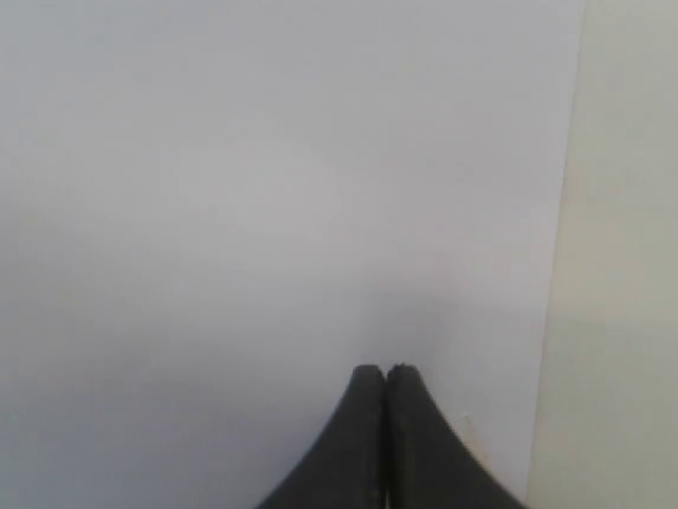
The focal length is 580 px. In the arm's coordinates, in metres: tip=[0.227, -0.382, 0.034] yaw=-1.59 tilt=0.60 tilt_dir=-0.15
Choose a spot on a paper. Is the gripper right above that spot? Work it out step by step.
Paper: pixel (237, 175)
Spot straight below the gripper: (377, 408)
Error right in the picture ≈ -0.036 m
Error up in the picture ≈ 0.057 m
Picture right, in the arm's axes = (cos(yaw), sin(yaw)) = (cos(-1.59), sin(-1.59)) = (-0.019, -1.000)
Picture up, in the arm's axes = (-sin(yaw), cos(yaw)) = (1.000, -0.019)
Move = error right × picture right + error up × picture up = -0.036 × (-0.019, -1.000) + 0.057 × (1.000, -0.019) = (0.058, 0.035) m
Goal = tip + move = (0.227, -0.382) + (0.058, 0.035) = (0.285, -0.347) m
Distance to move = √(0.058² + 0.035²) = 0.068 m
Lined up (within 0.02 m)? 0.068 ≥ 0.02, so no
